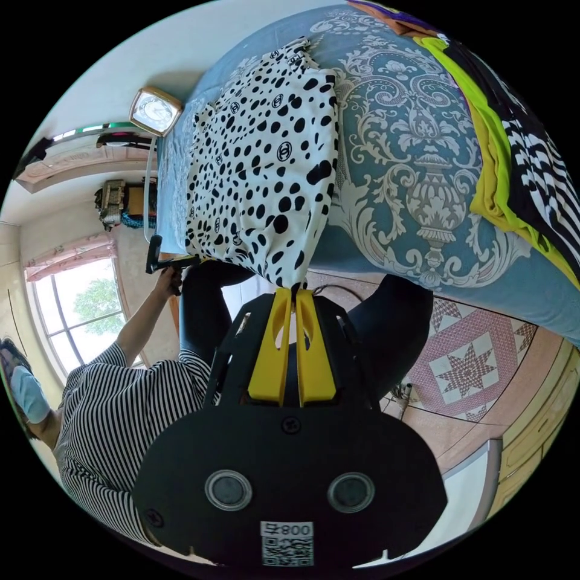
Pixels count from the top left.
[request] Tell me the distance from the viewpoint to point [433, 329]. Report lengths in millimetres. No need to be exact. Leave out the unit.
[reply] 788
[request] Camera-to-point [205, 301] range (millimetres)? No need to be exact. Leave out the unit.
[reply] 693
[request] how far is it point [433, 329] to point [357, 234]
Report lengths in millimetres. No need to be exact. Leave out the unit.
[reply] 954
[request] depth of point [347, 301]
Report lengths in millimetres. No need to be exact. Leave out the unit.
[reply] 1109
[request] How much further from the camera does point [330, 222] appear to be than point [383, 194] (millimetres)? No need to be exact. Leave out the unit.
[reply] 65
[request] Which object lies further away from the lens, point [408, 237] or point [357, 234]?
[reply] point [357, 234]
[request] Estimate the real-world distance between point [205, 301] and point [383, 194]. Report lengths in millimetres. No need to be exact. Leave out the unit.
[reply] 736
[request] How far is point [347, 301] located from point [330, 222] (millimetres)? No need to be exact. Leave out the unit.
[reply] 892
